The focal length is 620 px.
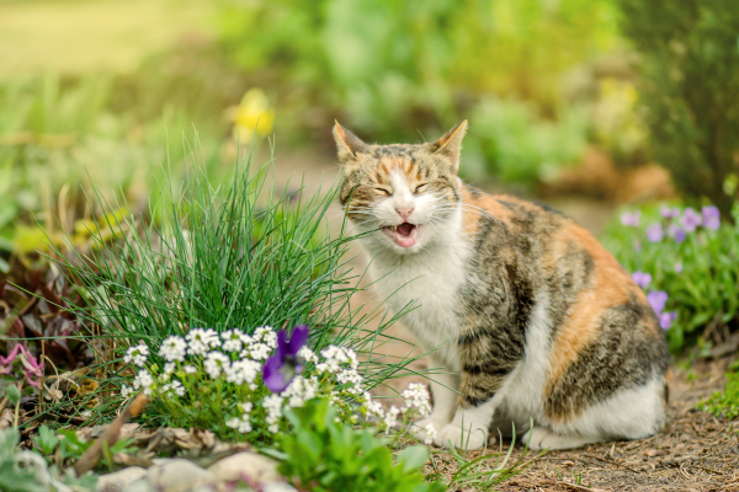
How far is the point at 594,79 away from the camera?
9.96 m

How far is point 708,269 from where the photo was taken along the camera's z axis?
3.88 m

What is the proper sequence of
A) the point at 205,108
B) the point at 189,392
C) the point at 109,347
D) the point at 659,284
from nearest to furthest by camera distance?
the point at 189,392 < the point at 109,347 < the point at 659,284 < the point at 205,108

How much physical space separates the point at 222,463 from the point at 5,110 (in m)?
4.72

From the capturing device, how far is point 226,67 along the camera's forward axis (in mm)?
10109

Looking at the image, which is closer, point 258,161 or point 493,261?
point 493,261

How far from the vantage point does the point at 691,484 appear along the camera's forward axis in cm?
243

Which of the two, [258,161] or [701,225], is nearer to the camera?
[701,225]

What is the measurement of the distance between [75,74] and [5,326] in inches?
269

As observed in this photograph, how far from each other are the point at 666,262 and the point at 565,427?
1786mm

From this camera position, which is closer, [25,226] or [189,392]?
[189,392]

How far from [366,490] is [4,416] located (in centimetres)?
157

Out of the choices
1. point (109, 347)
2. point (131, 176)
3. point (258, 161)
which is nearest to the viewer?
point (109, 347)

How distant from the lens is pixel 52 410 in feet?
7.72

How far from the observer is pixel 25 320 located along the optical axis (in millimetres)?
2842

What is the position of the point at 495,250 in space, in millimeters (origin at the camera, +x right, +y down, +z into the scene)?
(558, 19, 2764)

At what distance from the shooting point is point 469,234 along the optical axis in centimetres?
275

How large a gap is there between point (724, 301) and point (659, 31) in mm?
2157

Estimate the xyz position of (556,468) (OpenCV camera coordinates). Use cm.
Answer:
(78, 93, 261)

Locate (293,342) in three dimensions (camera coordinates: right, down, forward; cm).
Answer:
(-23, 29, 186)

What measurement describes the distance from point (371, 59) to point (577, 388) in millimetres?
6410

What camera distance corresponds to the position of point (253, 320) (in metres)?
2.22

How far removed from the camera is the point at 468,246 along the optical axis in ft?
8.92
